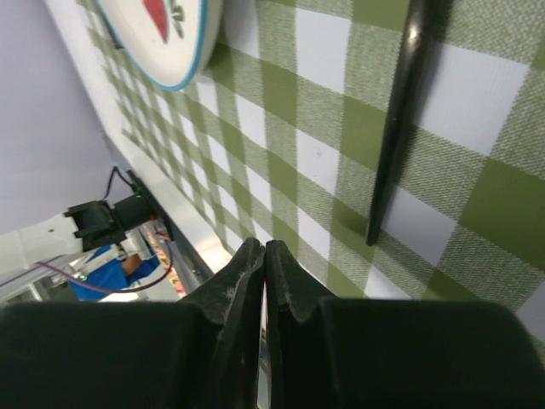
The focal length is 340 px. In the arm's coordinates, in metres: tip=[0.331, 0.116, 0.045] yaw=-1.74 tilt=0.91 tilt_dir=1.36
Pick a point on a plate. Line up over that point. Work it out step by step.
Plate: at (167, 36)
Going straight down, the gripper lands at: (319, 209)
Error right in the image ≈ -0.127 m
Error up in the image ≈ 0.043 m
Image right, in the arm's axes = (cos(yaw), sin(yaw)) = (cos(-1.74), sin(-1.74)) = (-0.168, -0.986)
Image up, in the arm's axes = (-sin(yaw), cos(yaw)) = (0.986, -0.168)
Move = error right * image right + error up * image up = -0.127 * (-0.168, -0.986) + 0.043 * (0.986, -0.168) = (0.064, 0.118) m
Target = tip + move = (0.331, 0.116) + (0.064, 0.118) = (0.395, 0.234) m
Length of the move = sqrt(0.064^2 + 0.118^2) = 0.134 m
Already lined up (within 0.02 m)? 0.134 >= 0.02, so no
